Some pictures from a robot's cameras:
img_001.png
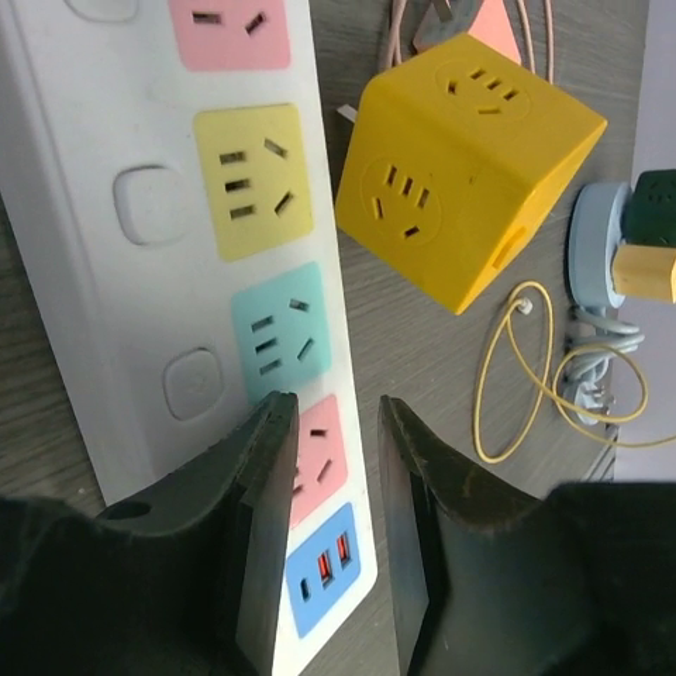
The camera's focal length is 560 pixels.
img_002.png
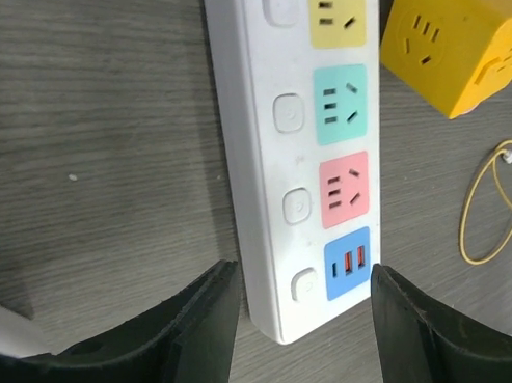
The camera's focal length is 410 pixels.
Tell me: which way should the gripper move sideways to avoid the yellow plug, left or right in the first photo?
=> left
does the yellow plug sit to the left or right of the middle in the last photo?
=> right
